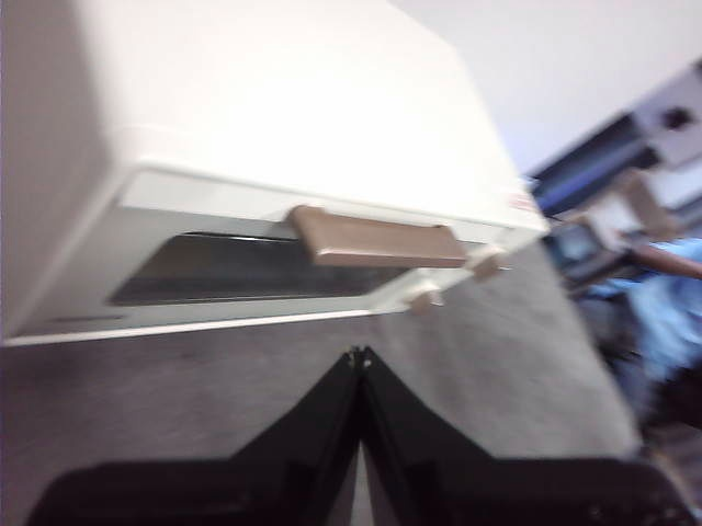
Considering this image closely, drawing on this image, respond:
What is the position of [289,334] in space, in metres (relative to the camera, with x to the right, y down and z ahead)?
(-0.061, 0.062, 0.434)

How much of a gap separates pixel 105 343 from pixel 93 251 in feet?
0.457

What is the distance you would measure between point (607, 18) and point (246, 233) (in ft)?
3.426

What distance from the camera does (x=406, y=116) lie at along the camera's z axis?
1.026 ft

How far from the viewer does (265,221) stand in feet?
0.740

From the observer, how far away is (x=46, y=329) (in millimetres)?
268

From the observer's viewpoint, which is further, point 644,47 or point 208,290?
point 644,47

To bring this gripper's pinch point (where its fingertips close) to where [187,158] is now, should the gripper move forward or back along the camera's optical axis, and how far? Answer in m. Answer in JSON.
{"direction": "forward", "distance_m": 0.045}

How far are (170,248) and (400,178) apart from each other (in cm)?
12.4

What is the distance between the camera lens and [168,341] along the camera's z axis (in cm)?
35.6

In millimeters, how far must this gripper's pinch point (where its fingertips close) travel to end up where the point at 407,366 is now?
417

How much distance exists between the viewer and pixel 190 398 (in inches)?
13.65

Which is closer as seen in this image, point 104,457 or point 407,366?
point 104,457

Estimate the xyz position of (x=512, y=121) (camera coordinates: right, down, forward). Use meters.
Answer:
(0.378, -0.352, 1.232)

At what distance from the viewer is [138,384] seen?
32.8cm

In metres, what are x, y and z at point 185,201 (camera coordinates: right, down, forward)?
(-0.065, -0.024, 0.188)

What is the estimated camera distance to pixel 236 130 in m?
0.191

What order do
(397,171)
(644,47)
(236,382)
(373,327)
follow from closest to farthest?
(397,171) → (236,382) → (373,327) → (644,47)

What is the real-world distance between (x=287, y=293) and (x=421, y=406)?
0.251 m

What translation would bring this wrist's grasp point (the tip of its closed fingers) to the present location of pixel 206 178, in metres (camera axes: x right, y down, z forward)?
(-0.055, -0.060, 0.053)

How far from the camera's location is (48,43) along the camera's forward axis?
184mm

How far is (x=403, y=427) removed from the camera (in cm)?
8.8

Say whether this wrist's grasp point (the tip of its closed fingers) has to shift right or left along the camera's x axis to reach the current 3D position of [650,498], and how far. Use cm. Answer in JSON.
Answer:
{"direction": "right", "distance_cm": 2.9}

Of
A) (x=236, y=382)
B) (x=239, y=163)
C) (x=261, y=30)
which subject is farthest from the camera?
(x=236, y=382)

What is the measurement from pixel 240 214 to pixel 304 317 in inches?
9.90

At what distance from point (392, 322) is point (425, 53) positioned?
0.904 feet
